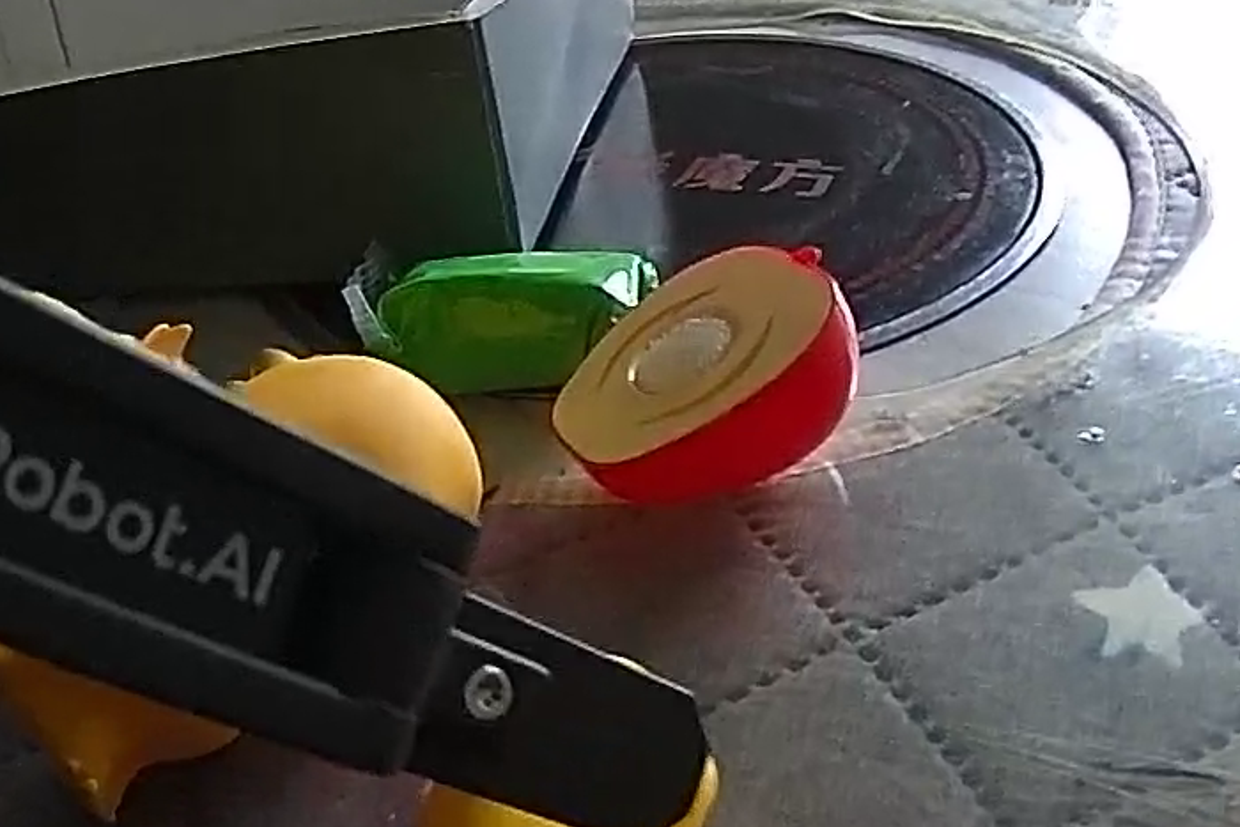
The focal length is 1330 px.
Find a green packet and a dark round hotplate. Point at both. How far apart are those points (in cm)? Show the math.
Green packet: at (475, 321), depth: about 26.4 cm
Dark round hotplate: at (879, 162), depth: about 34.1 cm
Offset across the image: about 11.9 cm
Depth offset = 34.1 - 26.4 = 7.7 cm
Total distance = sqrt(offset across the image^2 + depth offset^2) = sqrt(11.9^2 + 7.7^2) = 14.2 cm
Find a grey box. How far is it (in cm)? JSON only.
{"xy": [220, 98], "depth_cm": 28.5}
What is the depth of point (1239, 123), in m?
0.332
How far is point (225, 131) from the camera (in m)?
0.291
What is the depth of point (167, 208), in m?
0.309
